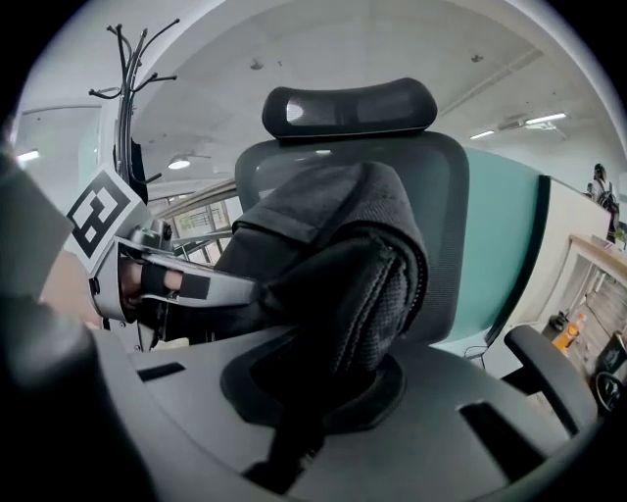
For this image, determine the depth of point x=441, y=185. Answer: Roughly 23.7 cm from the viewpoint.
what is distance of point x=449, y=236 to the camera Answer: Close to 24.7 cm.
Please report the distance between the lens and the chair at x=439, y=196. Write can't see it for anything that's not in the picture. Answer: Depth: 24.1 cm.
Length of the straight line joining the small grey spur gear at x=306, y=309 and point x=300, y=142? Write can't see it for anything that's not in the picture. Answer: can't see it
